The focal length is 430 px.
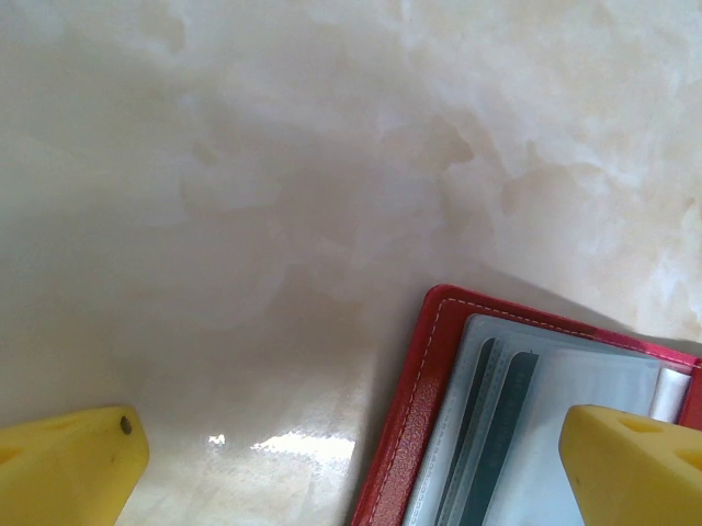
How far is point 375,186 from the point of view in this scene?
0.101 m

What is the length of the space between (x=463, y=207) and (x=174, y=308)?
72mm

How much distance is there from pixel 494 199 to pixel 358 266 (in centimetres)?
4.0

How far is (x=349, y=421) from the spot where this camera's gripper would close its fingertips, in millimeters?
15

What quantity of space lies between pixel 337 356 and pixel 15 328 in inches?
2.61

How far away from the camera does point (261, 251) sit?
0.095m

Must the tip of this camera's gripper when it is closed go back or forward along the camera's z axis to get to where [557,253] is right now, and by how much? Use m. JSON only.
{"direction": "forward", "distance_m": 0.026}

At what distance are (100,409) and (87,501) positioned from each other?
1.6cm

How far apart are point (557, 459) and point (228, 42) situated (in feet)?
0.421

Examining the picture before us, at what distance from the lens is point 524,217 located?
0.376 feet

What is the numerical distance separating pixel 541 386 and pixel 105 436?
0.099 meters

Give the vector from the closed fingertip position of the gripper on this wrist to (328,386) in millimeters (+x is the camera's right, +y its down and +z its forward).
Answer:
(-5, -5, 11)

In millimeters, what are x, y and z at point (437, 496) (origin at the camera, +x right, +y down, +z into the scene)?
(24, 59, 110)

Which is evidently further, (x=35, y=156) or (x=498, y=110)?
(x=498, y=110)

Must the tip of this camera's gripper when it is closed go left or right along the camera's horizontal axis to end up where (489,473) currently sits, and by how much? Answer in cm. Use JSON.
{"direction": "right", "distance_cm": 3.7}

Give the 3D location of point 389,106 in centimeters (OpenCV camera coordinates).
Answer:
(1.1, -3.7, 9.9)

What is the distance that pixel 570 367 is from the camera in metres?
0.109

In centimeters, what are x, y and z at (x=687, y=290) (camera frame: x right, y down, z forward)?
(11.1, 0.8, 13.8)

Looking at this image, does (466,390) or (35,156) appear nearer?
(35,156)

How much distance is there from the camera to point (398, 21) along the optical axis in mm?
96

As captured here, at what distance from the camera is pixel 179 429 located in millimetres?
95

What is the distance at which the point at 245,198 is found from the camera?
0.092 meters

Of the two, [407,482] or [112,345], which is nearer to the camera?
[112,345]

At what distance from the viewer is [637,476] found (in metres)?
0.071

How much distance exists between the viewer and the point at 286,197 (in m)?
0.095
